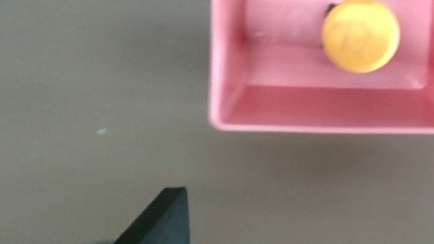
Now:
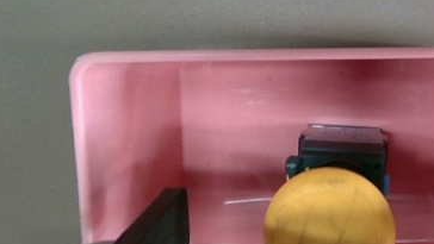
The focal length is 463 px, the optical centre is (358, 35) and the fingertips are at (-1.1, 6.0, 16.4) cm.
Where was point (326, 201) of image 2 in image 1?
[361, 13]
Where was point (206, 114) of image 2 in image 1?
out of view
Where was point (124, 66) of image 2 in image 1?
out of view
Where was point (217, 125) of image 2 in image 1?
out of view
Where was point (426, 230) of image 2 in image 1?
[406, 80]
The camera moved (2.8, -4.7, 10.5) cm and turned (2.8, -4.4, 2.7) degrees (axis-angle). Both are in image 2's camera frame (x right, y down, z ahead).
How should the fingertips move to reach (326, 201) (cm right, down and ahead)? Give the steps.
Same point in image 1: (361, 13)
Lens distortion: small
With the camera's turn undone = (361, 13) rotated by (-2.8, 4.4, -2.7) degrees = (396, 35)
Parallax in y = 35 − 201 = -166 px
Pixels from centre = 35 − 35 = 0 px
Depth = (focal length × move down − pixels from centre × move ahead) ÷ parallax = (463 × (-4.7) − 0 × 10.5) ÷ (-166) = (-2176.1 − 0) ÷ (-166) = -2176.1 ÷ (-166) = 13.1 cm
Right of the camera = (x − centre x) × depth ÷ focal length = (326 − 358) × 13.1 ÷ 463 = -0.9 cm
Down from the camera = (y − centre y) × depth ÷ focal length = (201 − 35) × 13.1 ÷ 463 = 4.7 cm
From the fingertips = (right, down, depth) − fingertips = (-0.9, 4.7, 13.1) − (-1.1, 6.0, 16.4) = (0.2, -1.3, -3.3) cm
Between the fingers? maybe
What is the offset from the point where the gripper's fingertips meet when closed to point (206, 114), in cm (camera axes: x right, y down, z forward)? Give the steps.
Same point in image 1: out of view, so can't triangulate
Estimated depth ≈ 20.9 cm
Right of the camera = (x − centre x) × depth ÷ focal length = (206 − 358) × 20.9 ÷ 463 = -6.9 cm
Down from the camera = (y − centre y) × depth ÷ focal length = (114 − 35) × 20.9 ÷ 463 = 3.6 cm
From the fingertips = (right, down, depth) − fingertips = (-6.9, 3.6, 20.9) − (-1.1, 6.0, 16.4) = (-5.8, -2.4, 4.5) cm
Between the fingers? no
